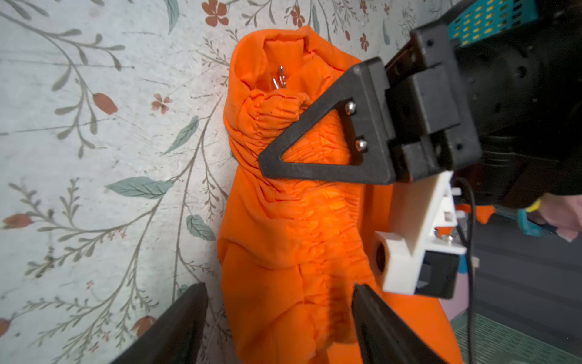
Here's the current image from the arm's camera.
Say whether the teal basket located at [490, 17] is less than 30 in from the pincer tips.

yes

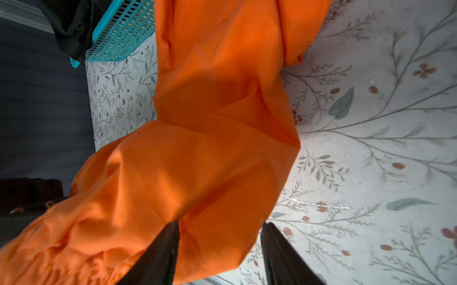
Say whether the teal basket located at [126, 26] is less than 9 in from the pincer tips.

no

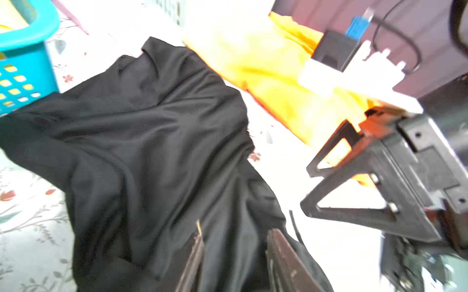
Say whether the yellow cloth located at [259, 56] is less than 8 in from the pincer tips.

no

